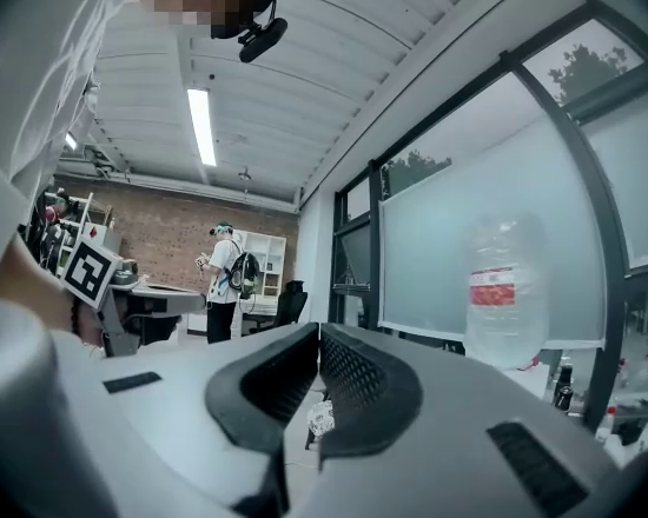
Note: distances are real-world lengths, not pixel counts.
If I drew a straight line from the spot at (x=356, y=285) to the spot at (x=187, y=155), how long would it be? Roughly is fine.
3.1 m
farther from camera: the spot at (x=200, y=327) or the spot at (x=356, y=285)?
The spot at (x=200, y=327)
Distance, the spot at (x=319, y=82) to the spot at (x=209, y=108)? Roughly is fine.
1.0 m
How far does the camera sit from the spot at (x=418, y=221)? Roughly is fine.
1.3 m
